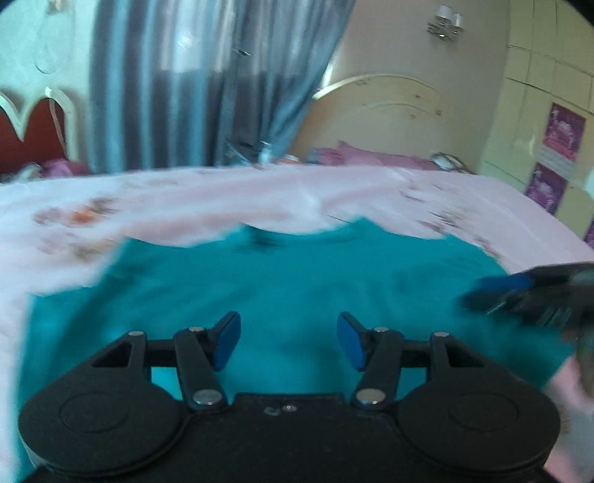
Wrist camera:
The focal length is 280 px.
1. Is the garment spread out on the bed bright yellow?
No, the garment spread out on the bed is teal.
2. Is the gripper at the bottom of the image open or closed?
The gripper is open.
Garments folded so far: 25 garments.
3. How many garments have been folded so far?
So far, 25 garments have been folded.
4. Is the small teal shirt located at 297,282 farther from the camera than the cream headboard located at 386,112, or is it the other way around?
The cream headboard.
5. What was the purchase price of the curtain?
The photo cannot show that.
